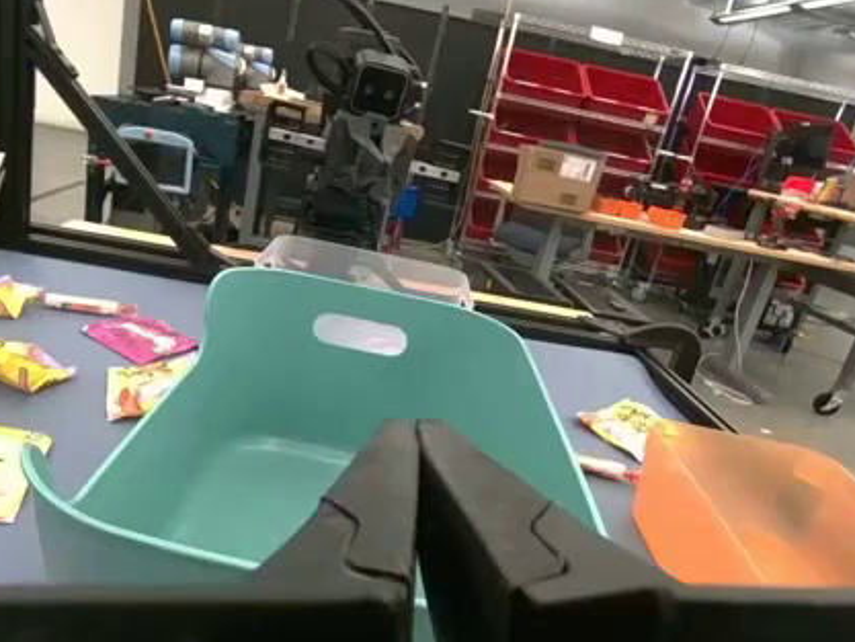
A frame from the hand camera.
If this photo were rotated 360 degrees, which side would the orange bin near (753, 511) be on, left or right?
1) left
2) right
2)
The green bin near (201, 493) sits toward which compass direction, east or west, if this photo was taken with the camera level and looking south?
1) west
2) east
2)
